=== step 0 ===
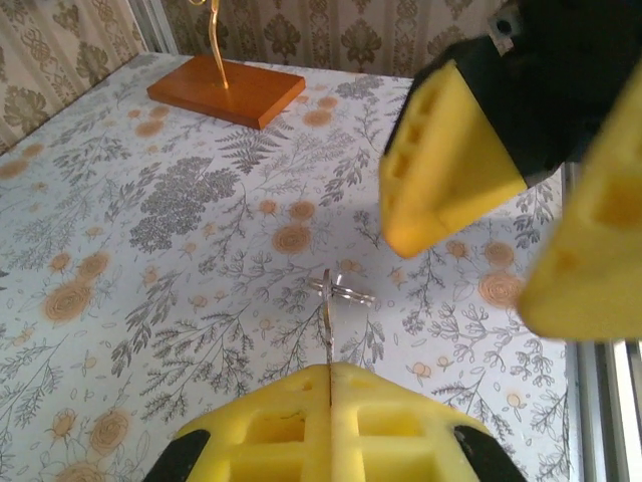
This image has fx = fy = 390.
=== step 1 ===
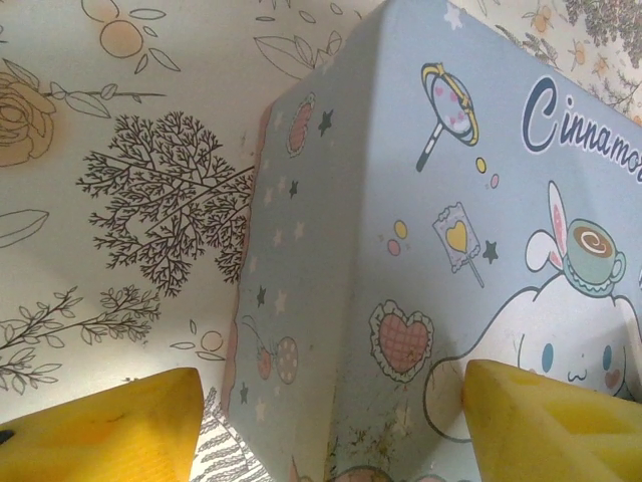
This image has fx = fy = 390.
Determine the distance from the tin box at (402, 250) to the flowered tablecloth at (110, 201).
9.1 cm
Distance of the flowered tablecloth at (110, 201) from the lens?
12.0 cm
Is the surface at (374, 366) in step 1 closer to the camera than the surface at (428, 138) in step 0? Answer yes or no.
yes
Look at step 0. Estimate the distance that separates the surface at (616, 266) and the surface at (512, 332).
27.8 cm
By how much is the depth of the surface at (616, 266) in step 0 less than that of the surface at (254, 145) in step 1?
7.7 cm
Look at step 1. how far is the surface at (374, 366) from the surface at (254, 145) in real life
9.4 cm
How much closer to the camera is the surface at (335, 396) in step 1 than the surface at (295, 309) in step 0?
26.4 cm
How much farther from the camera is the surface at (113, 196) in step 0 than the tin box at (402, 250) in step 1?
37.2 cm
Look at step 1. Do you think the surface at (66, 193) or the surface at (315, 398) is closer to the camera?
the surface at (315, 398)
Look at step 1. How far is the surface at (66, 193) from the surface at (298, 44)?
10.0 cm
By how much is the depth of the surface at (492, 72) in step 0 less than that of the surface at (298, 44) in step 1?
2.1 cm
